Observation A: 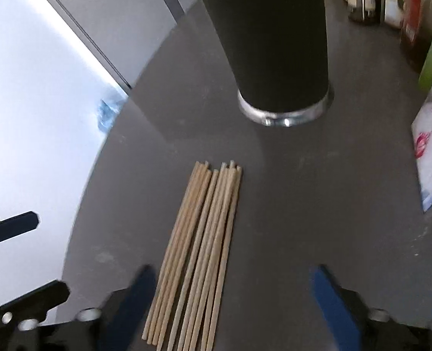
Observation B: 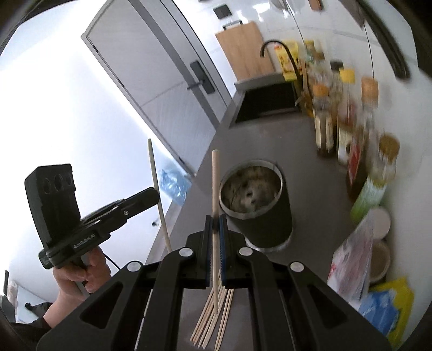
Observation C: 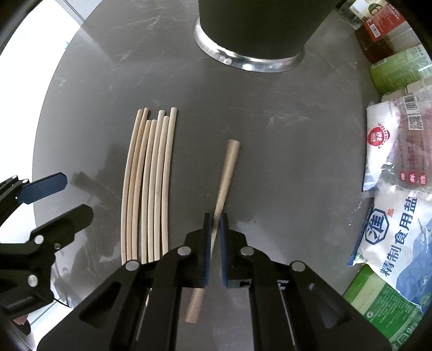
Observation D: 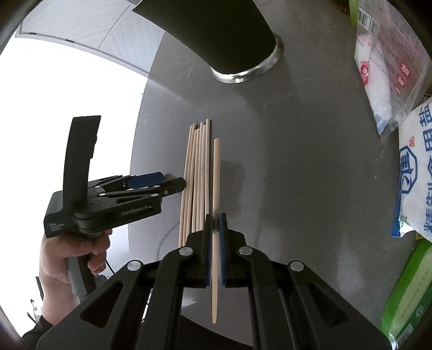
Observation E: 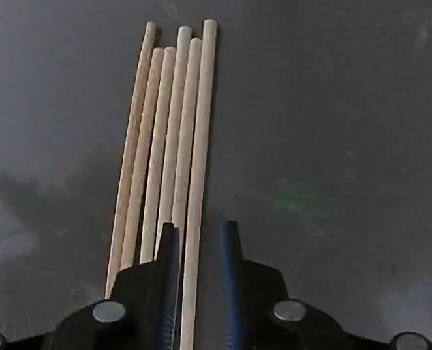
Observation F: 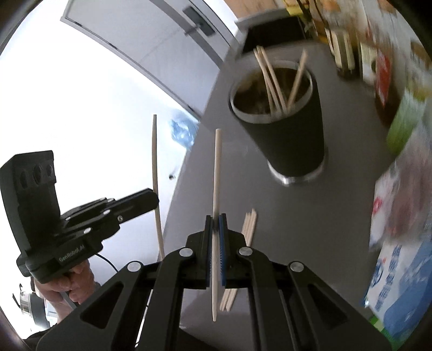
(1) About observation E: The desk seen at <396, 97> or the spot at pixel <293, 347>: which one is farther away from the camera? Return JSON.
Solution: {"result": "desk seen at <396, 97>"}
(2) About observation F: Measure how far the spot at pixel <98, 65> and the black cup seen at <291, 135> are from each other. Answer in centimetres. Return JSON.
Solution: {"result_cm": 164.8}
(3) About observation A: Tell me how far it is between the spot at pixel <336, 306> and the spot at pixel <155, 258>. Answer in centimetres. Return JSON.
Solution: {"result_cm": 19.0}
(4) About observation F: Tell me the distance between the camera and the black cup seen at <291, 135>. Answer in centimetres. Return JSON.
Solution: {"result_cm": 14.0}
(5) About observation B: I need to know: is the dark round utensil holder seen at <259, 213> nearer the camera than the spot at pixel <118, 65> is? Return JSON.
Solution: {"result": true}
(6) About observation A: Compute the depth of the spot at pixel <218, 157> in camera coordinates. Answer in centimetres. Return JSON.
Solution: {"result_cm": 25.5}
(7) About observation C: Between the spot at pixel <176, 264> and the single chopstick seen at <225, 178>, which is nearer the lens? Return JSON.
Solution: {"result": "spot at pixel <176, 264>"}
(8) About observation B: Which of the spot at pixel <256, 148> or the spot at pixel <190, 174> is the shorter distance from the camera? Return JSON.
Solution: {"result": "spot at pixel <256, 148>"}
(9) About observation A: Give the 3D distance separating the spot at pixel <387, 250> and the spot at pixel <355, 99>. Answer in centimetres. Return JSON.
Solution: {"result_cm": 17.4}
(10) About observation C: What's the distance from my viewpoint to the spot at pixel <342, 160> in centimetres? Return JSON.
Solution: {"result_cm": 12.5}
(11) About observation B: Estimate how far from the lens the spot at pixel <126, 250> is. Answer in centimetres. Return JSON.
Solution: {"result_cm": 136.0}
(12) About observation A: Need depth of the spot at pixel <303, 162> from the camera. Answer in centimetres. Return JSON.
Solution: {"result_cm": 21.7}
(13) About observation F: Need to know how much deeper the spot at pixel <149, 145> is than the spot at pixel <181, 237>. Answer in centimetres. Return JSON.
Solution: {"result_cm": 113.9}
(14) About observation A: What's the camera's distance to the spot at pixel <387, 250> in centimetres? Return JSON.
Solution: {"result_cm": 15.0}
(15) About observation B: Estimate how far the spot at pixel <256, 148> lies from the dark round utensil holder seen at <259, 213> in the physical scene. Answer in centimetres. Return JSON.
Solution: {"result_cm": 37.8}
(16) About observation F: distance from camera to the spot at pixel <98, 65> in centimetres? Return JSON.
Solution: {"result_cm": 92.7}
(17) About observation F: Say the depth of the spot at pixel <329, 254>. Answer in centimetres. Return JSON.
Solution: {"result_cm": 18.1}
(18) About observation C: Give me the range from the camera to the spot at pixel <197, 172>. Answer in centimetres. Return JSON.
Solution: {"result_cm": 12.7}
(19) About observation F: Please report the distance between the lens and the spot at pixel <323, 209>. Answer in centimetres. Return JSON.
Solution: {"result_cm": 21.2}
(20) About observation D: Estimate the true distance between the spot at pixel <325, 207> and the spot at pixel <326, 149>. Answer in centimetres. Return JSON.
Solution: {"result_cm": 5.3}
